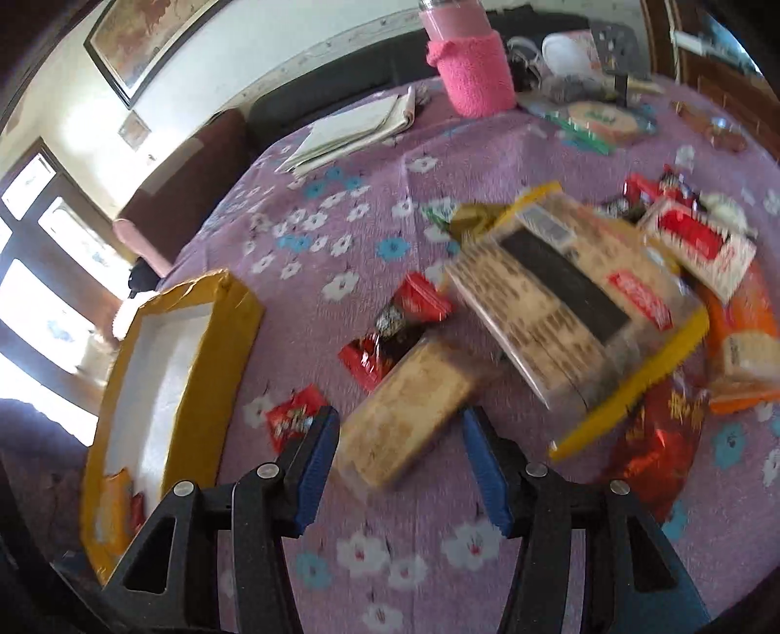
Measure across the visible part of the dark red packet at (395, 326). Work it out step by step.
Physical span ≈ 6.1 cm
Edges: (350, 372), (435, 288)
Span in pixels = √((435 - 350)² + (372 - 288)²) = 120 px
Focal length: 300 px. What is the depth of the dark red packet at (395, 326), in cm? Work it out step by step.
Distance = focal length · physical span / span in pixels = 300 · 6.1 / 120 = 15.2 cm
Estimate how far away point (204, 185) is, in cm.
111.0
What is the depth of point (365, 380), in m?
0.15
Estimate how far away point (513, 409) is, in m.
0.12
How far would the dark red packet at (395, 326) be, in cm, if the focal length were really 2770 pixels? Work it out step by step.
Distance = focal length · physical span / span in pixels = 2770 · 6.1 / 120 = 140.8 cm
